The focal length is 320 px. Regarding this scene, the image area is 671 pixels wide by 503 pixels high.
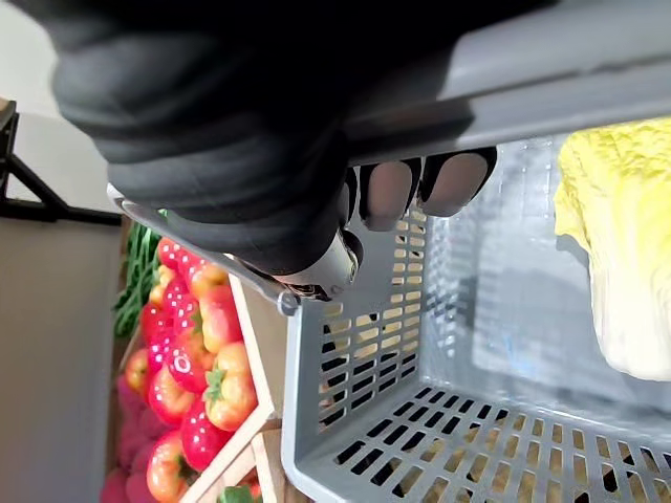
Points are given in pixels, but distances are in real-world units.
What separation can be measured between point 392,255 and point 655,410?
21.6cm

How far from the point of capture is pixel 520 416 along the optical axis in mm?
258

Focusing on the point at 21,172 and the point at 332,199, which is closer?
the point at 332,199

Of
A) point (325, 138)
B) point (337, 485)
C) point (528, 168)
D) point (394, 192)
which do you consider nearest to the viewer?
point (325, 138)

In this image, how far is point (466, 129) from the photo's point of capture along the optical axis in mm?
63

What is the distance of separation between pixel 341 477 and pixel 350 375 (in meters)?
0.07

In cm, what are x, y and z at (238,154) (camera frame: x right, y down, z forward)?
(-1.5, -1.8, 5.2)

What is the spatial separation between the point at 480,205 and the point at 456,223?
0.03 m

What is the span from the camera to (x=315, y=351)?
0.22 meters

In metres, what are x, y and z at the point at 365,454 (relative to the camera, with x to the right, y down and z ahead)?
(0.027, 0.136, 0.223)

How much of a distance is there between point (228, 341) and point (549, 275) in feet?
1.07

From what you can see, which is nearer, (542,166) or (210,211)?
(210,211)

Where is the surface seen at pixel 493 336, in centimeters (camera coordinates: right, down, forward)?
(15.2, 6.8, 28.8)

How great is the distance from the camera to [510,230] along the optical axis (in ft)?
0.91

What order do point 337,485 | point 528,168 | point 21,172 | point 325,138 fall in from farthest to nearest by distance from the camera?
point 21,172
point 528,168
point 337,485
point 325,138

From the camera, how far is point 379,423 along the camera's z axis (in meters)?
0.26

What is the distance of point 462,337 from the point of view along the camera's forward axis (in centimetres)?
30.6

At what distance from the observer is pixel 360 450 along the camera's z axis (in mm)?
229

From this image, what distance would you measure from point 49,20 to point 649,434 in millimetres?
348

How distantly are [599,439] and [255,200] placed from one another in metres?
0.30

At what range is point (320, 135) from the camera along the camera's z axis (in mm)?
58

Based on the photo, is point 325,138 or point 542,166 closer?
point 325,138

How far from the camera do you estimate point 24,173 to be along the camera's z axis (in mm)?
957
